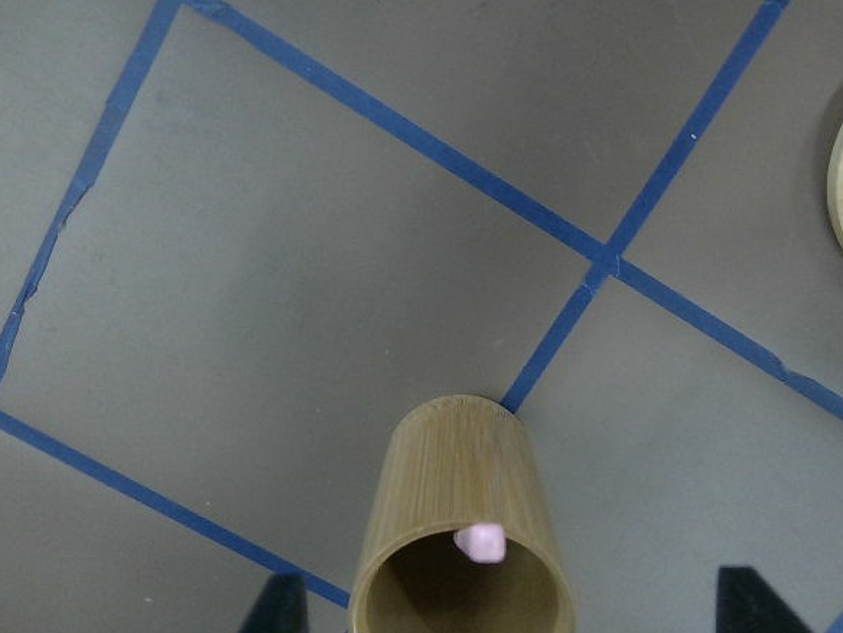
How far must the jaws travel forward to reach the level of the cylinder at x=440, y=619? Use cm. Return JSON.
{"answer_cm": 13.4}
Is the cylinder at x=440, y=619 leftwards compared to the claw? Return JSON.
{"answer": true}
